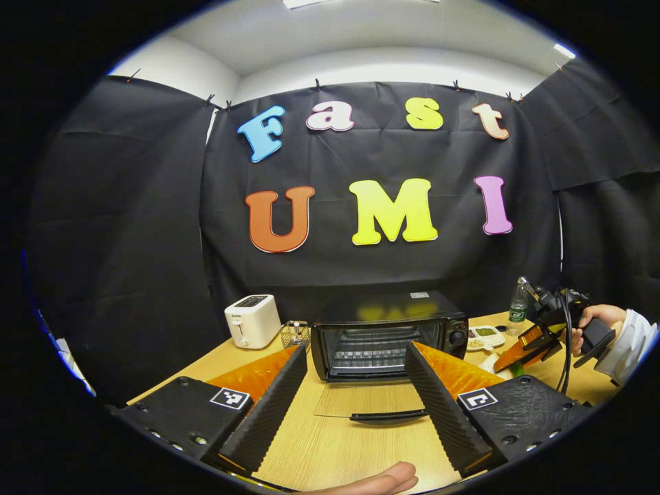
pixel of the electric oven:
(389, 335)
